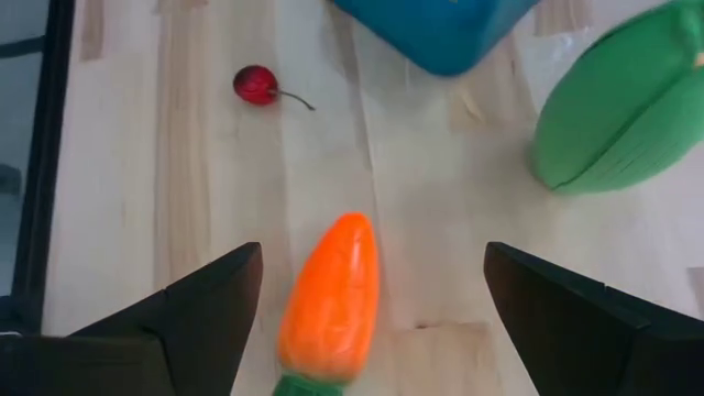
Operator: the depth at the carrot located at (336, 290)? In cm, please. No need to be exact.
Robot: 14 centimeters
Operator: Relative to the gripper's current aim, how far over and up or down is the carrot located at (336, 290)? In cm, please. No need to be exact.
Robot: 2 centimeters left and 3 centimeters down
